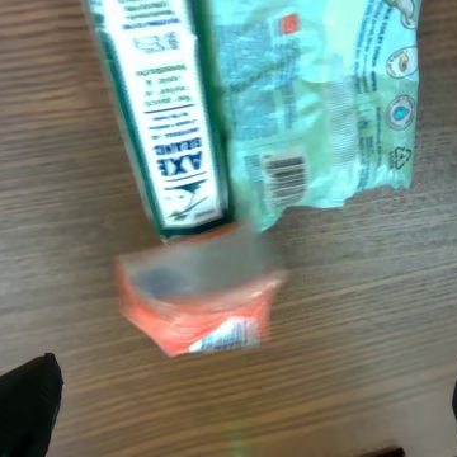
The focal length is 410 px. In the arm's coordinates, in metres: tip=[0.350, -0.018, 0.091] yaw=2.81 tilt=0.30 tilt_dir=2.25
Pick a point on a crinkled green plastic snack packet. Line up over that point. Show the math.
Crinkled green plastic snack packet: at (316, 69)
Going straight down, the gripper lands at: (209, 217)
Gap right in the image ≈ 0.039 m
Gap up in the image ≈ 0.050 m
Image right, in the arm's axes = (cos(yaw), sin(yaw)) = (cos(2.81), sin(2.81)) = (-0.946, 0.326)
Image up, in the arm's axes = (-sin(yaw), cos(yaw)) = (-0.326, -0.946)
Move = gap right × image right + gap up × image up = 0.039 × (-0.946, 0.326) + 0.050 × (-0.326, -0.946) = (-0.053, -0.035) m
Goal = tip + move = (0.350, -0.018) + (-0.053, -0.035) = (0.297, -0.053) m
Length of the move = √((-0.053)² + (-0.035)²) = 0.064 m
Lined up before moving (within 0.02 m)? 0.064 ≥ 0.02, so no
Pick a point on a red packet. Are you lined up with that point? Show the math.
Red packet: at (201, 284)
Going straight down, the gripper lands at: (209, 217)
Gap right in the image ≈ -0.007 m
Gap up in the image ≈ -0.016 m
Image right, in the arm's axes = (cos(yaw), sin(yaw)) = (cos(2.81), sin(2.81)) = (-0.946, 0.326)
Image up, in the arm's axes = (-sin(yaw), cos(yaw)) = (-0.326, -0.946)
Move = gap right × image right + gap up × image up = -0.007 × (-0.946, 0.326) + (-0.016) × (-0.326, -0.946) = (0.012, 0.013) m
Goal = tip + move = (0.350, -0.018) + (0.012, 0.013) = (0.362, -0.005) m
Length of the move = √(0.012² + 0.013²) = 0.018 m
Lined up (within 0.02 m)? 0.018 < 0.02, so yes
